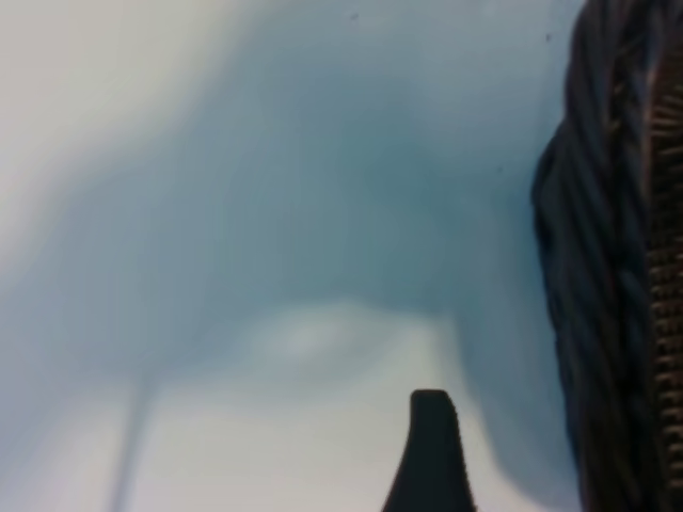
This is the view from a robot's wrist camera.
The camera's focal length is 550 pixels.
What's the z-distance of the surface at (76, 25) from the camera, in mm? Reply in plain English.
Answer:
Approximately 155 mm.
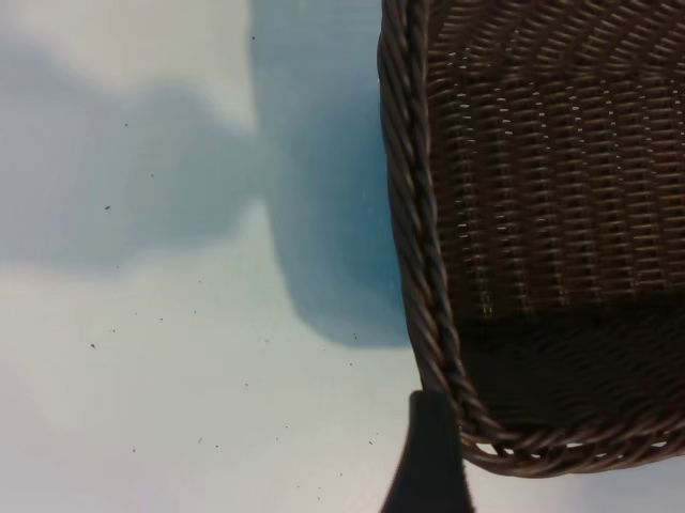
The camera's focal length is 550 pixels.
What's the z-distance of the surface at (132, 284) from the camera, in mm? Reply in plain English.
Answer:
Approximately 135 mm.
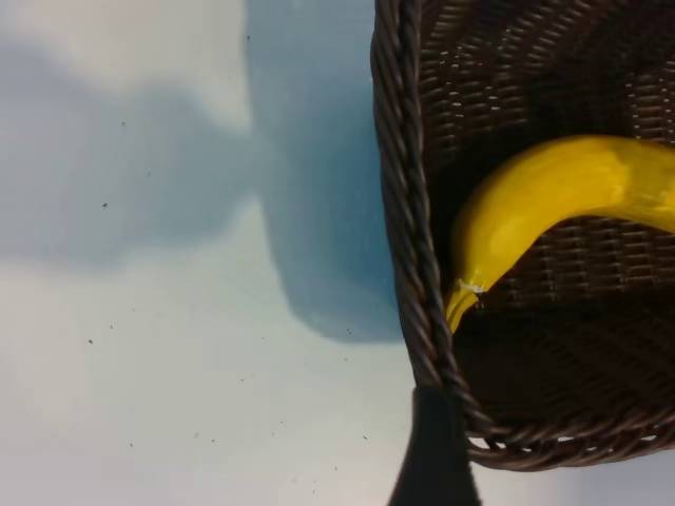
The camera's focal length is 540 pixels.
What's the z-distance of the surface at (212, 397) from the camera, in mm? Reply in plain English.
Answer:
Approximately 138 mm.
